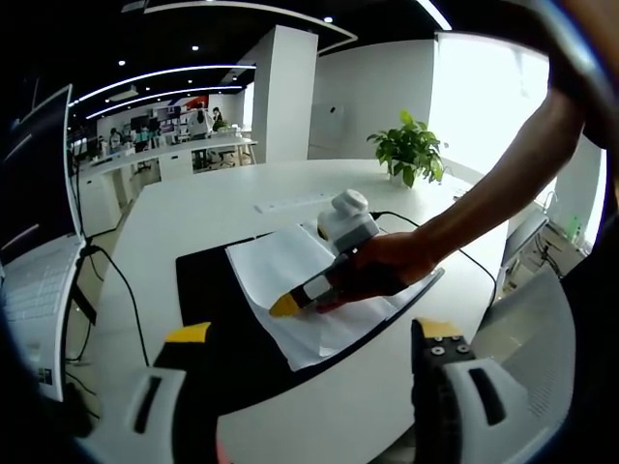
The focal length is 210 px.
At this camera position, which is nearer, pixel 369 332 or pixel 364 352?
pixel 364 352

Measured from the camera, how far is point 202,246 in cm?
39.8

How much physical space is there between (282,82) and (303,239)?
280.5cm

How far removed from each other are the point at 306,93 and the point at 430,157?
8.329ft

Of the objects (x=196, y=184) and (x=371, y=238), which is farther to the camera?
(x=196, y=184)

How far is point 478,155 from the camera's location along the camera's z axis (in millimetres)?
1621

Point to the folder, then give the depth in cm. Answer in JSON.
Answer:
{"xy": [209, 280], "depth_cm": 31.9}

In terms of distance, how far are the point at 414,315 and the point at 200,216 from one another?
567 millimetres

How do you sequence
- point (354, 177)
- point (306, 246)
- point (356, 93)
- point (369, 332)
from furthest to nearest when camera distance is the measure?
point (356, 93) → point (354, 177) → point (306, 246) → point (369, 332)

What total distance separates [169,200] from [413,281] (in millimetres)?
769

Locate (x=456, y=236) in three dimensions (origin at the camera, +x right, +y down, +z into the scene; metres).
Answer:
(0.177, 0.005, 0.206)

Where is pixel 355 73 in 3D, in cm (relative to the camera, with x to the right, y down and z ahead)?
(70.7, -256.8, 252.4)

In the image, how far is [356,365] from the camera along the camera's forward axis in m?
0.21

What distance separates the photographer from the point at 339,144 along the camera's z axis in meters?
3.23

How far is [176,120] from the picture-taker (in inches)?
137.33

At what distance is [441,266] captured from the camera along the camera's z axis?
0.40 m

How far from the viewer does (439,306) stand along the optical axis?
0.966 ft

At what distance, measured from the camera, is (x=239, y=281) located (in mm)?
325
